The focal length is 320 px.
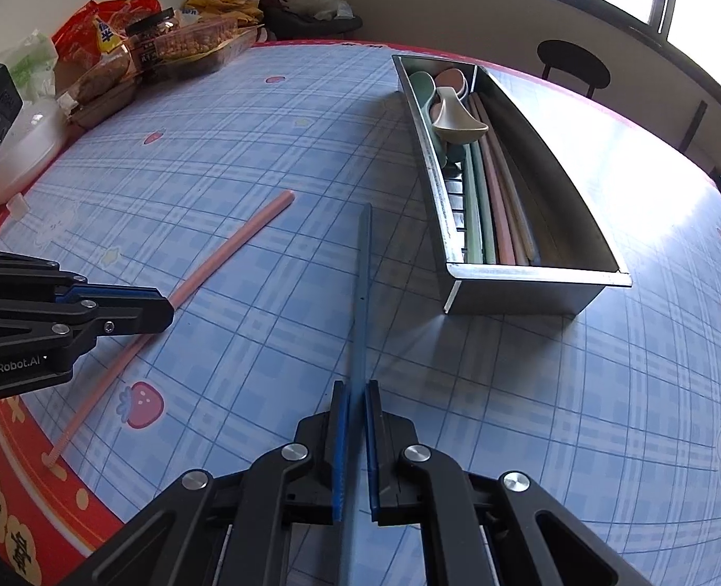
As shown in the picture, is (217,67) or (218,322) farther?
(217,67)

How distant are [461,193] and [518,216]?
42 millimetres

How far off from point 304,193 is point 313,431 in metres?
0.153

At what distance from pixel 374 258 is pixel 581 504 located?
0.533 ft

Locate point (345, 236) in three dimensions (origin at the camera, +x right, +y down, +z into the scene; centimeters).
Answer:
(-0.8, -3.1, 17.8)

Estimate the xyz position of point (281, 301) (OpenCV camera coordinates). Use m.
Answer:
(-0.038, 0.004, 0.155)

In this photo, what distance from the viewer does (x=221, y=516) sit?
0.059 metres

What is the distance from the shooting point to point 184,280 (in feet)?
0.536

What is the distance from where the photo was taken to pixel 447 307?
0.478 feet

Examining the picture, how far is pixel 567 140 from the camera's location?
259mm

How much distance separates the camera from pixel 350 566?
3.56 inches

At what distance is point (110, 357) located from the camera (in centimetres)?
13.7

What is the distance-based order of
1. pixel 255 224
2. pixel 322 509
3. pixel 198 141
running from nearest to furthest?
pixel 322 509
pixel 255 224
pixel 198 141

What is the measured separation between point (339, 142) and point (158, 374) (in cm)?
20.4

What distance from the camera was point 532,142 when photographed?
0.190m

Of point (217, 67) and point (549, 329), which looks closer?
point (549, 329)

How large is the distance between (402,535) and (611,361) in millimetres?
138

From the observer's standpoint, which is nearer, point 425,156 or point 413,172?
point 425,156

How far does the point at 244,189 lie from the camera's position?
0.670 feet

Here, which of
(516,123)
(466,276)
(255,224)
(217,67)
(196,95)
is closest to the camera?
(466,276)

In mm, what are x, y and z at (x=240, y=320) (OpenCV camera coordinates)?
(-58, 13, 150)

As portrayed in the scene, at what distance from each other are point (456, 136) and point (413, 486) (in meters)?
0.184

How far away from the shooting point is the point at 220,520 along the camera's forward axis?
59 mm
